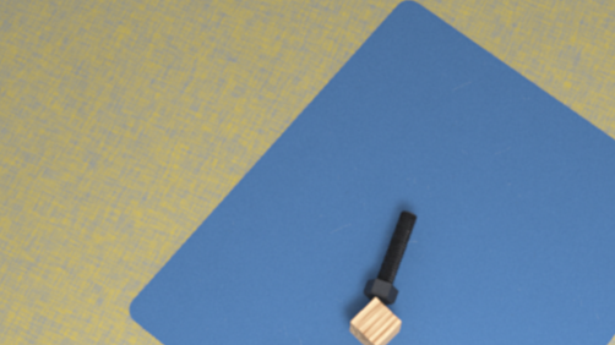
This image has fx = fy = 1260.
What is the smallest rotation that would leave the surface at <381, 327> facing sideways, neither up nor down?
about 90 degrees
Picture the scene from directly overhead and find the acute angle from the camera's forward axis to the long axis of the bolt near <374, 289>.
about 21 degrees
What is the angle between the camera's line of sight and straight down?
about 23 degrees
